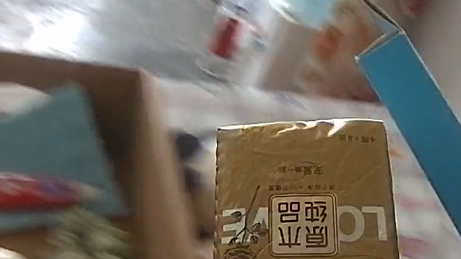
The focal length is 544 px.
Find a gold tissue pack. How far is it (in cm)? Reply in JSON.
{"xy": [305, 241], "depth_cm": 12.4}
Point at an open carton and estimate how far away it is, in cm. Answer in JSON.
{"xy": [157, 191], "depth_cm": 42.5}
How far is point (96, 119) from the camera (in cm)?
51.9
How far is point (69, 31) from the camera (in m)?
1.58
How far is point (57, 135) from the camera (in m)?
0.48
